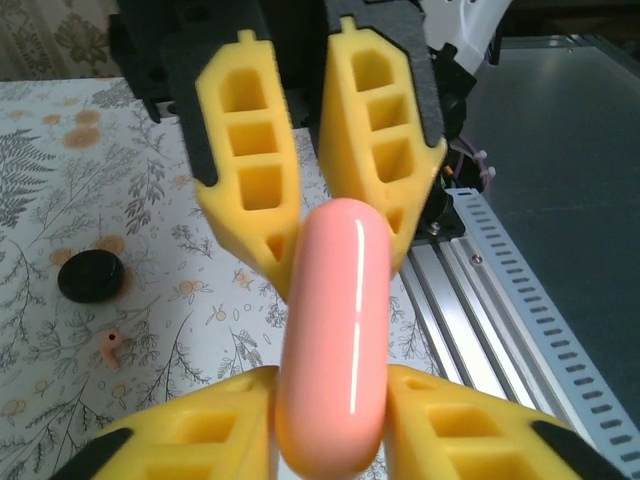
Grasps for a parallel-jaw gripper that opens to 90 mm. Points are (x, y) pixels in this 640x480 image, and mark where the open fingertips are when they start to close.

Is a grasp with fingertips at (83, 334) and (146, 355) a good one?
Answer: Yes

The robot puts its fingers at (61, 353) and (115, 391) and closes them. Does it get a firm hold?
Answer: No

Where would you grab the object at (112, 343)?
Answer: [[92, 341], [131, 356]]

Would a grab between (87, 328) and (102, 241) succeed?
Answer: Yes

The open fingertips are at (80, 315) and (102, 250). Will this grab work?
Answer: Yes

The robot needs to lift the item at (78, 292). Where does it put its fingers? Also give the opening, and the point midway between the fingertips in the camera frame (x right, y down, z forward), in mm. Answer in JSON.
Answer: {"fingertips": [[51, 305], [134, 259]], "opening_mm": 71, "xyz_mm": [-194, 35, 328]}

